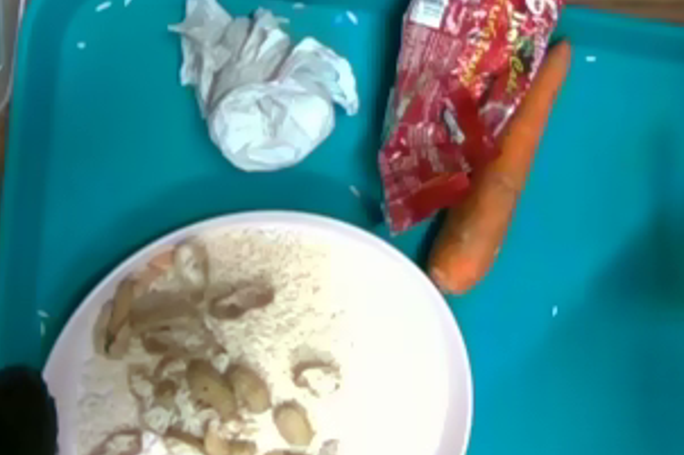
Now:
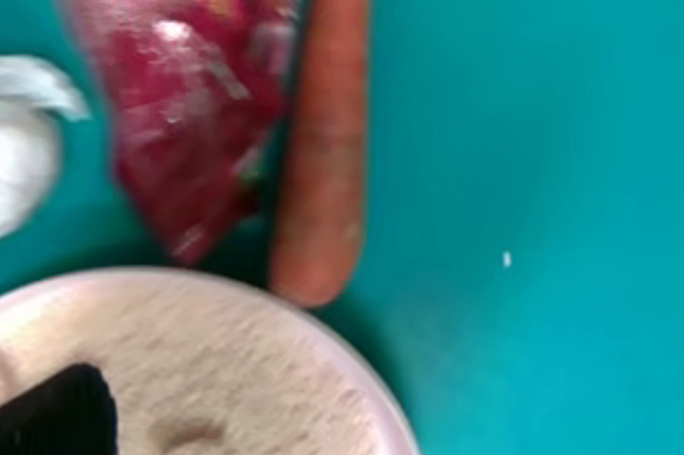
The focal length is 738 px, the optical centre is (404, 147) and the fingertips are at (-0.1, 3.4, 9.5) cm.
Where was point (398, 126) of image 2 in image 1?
[528, 196]
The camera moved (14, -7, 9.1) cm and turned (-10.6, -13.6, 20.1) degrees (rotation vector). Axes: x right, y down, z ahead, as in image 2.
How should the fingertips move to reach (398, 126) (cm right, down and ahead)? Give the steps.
In image 1: (528, 196)
Lens distortion: small
With the camera's turn undone = (528, 196) rotated by (10.6, 13.6, -20.1) degrees = (704, -22)
Disparity in x = 704 - 398 = 306 px
Pixels from centre = 704 - 404 = 300 px
Depth = (focal length * move right - pixels from centre * move ahead) / disparity = (738 * 14 - 300 * 9.1) / 306 = (10332 - 2730) / 306 = 7602 / 306 = 24.8 cm
Right of the camera = (x - centre x) * depth / focal length = (398 - 404) * 24.8 / 738 = -0.2 cm
Down from the camera = (y - centre y) * depth / focal length = (126 - 147) * 24.8 / 738 = -0.7 cm
Offset = (right, down, depth) - fingertips = (-0.2, -0.7, 24.8) - (-0.1, 3.4, 9.5) = (-0.1, -4.1, 15.3) cm
Between the fingers? no
